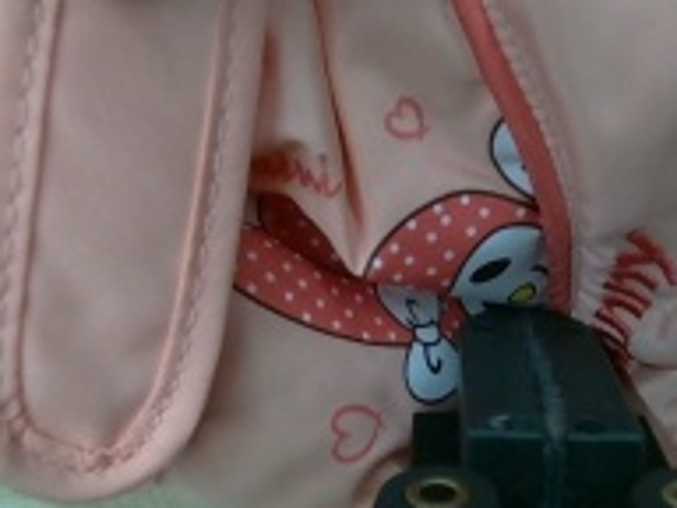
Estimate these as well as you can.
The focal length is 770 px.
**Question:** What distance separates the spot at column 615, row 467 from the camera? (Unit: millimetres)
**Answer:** 67 mm

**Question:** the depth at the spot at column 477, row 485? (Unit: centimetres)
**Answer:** 6.6 cm

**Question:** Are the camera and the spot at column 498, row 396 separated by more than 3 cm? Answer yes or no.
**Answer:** yes

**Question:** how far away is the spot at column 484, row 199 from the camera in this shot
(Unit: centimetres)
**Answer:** 8.0 cm

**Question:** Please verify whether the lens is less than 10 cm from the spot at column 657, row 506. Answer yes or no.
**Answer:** yes

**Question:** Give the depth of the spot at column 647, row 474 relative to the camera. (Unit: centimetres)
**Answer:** 6.6 cm

